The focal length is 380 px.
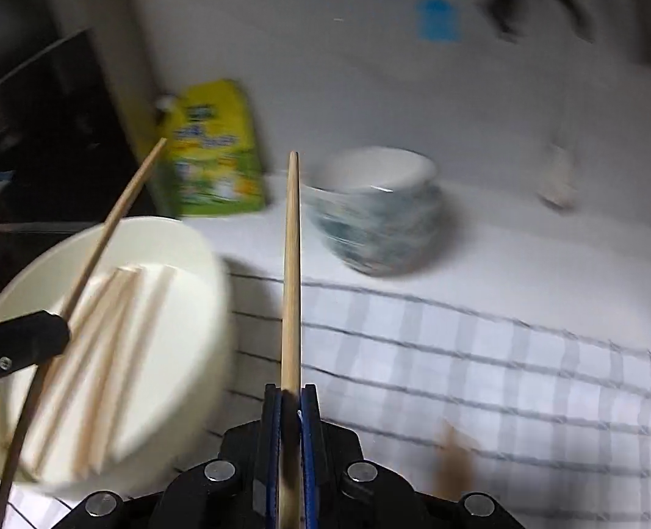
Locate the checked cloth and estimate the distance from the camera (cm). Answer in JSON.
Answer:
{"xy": [499, 384], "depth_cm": 26.9}

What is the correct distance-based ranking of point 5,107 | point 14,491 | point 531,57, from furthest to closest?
point 5,107 > point 531,57 > point 14,491

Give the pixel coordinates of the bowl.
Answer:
(194, 360)

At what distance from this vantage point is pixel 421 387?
277 mm

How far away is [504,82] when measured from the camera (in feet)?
1.035

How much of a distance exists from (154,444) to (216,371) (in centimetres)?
7.2

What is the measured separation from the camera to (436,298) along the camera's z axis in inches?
13.61

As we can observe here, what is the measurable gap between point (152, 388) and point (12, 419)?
0.169m

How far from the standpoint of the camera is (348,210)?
0.306 m

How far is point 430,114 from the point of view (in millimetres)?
368

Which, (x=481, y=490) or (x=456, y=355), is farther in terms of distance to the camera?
(x=456, y=355)

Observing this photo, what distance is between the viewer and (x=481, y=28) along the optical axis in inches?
11.31

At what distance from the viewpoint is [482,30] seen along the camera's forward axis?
289 millimetres

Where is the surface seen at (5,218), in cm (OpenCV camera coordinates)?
(-76.6, -14.3, 66.3)

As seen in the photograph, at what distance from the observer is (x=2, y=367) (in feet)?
0.326

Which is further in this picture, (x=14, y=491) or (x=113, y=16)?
(x=113, y=16)

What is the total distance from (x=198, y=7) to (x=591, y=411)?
1.830 feet

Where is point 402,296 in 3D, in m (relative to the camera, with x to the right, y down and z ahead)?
(0.066, 0.026, 0.315)

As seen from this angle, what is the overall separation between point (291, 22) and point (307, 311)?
300 millimetres
